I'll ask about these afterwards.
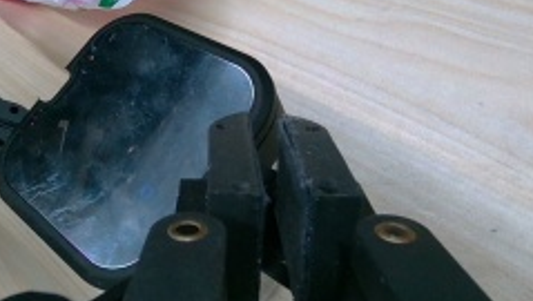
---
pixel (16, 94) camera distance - 28.2cm
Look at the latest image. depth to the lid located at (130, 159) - 12.1cm
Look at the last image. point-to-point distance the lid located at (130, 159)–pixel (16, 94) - 20.4cm
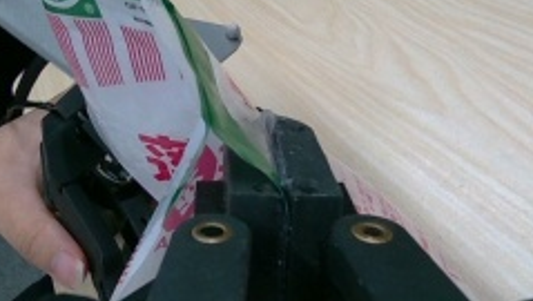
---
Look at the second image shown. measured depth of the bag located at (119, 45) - 10.3cm
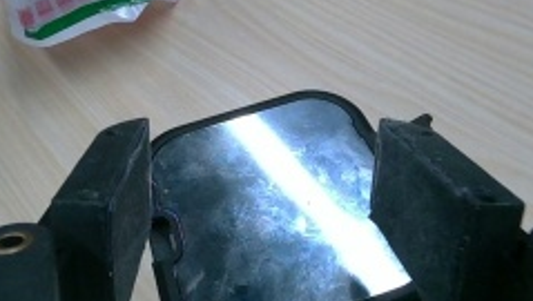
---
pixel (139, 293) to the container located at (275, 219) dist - 10.5cm
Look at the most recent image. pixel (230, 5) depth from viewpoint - 32.2cm
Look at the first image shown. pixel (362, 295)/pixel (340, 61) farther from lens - pixel (340, 61)
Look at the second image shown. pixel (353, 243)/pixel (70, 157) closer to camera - pixel (353, 243)
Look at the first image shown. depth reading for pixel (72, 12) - 30.2cm
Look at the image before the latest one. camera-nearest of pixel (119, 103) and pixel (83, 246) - pixel (119, 103)
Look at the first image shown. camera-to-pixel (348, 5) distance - 24.3cm
